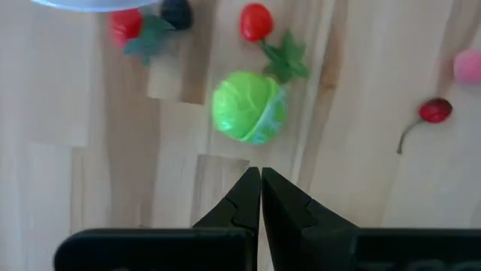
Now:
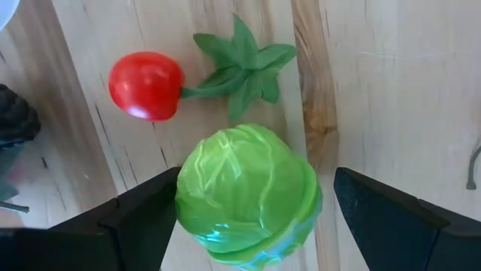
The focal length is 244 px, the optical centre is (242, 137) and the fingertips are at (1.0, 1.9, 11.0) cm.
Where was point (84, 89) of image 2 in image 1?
[218, 16]
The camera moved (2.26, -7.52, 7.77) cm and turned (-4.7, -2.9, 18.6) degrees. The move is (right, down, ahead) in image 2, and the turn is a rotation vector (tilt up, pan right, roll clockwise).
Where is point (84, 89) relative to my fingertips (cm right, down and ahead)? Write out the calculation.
Same point in image 1: (218, 16)
Lens distortion: small
With the camera's turn undone = (218, 16) rotated by (4.7, 2.9, -18.6) degrees = (188, 4)
Parallax in x = 188 − 84 = 104 px
Pixels from centre = 188 − 242 = -54 px
Depth = (focal length × move right − pixels from centre × move ahead) ÷ parallax = (244 × 2.26 − (-54) × 7.77) ÷ 104 = (551.44 − (-419.58)) ÷ 104 = 971.02 ÷ 104 = 9.3 cm
Right of the camera = (x − centre x) × depth ÷ focal length = (84 − 242) × 9.3 ÷ 244 = -6.0 cm
Down from the camera = (y − centre y) × depth ÷ focal length = (89 − 137) × 9.3 ÷ 244 = -1.8 cm
Offset = (right, down, depth) − fingertips = (-6.0, -1.8, 9.3) − (1.0, 1.9, 11.0) = (-7.0, -3.7, -1.7) cm
If I closed now, would that point be between the fingertips? no
